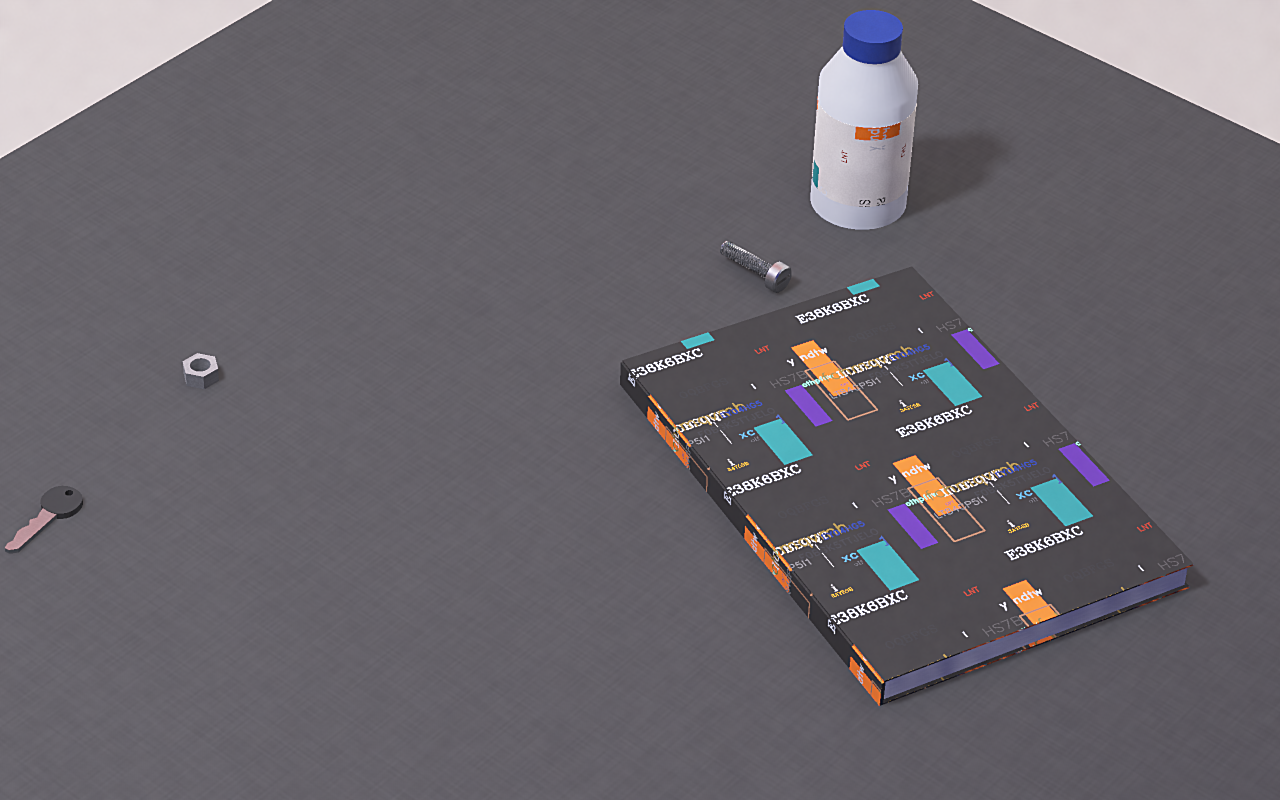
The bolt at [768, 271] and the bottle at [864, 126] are 0.09 m apart.
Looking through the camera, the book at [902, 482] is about 1.56 m away.
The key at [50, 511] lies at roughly 1.55 m from the camera.
